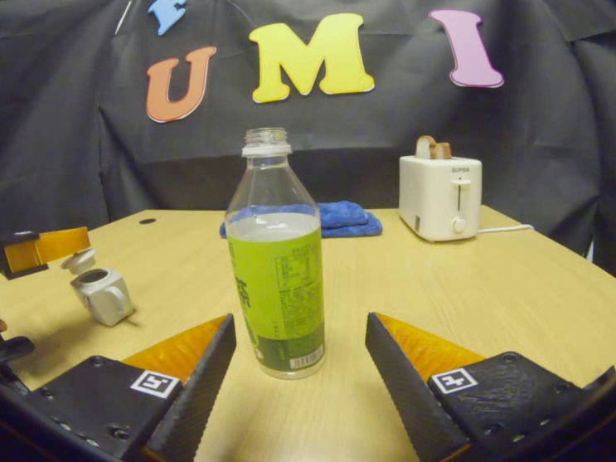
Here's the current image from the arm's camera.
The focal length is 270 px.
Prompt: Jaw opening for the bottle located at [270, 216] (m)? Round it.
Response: Somewhere near 0.06 meters.

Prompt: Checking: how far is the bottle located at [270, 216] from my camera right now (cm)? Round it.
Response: The camera is 15 centimeters from the bottle located at [270, 216].

